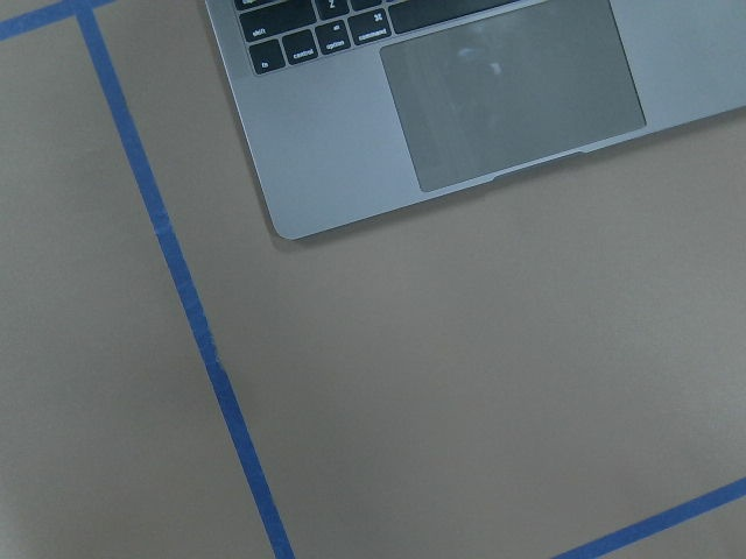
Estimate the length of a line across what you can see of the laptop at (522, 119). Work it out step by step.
Physical span: about 26.6 cm
Opposite edges: (240, 119), (696, 119)
Span in the image = 696 - 240 = 456 px
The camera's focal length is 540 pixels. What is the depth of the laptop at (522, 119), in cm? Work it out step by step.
Distance = focal length * physical span / span in the image = 540 * 26.6 / 456 = 31.5 cm
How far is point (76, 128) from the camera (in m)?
0.302
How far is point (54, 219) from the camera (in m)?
0.301
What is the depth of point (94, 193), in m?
0.303
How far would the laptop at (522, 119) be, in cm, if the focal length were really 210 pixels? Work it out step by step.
Distance = focal length * physical span / span in the image = 210 * 26.6 / 456 = 12.2 cm
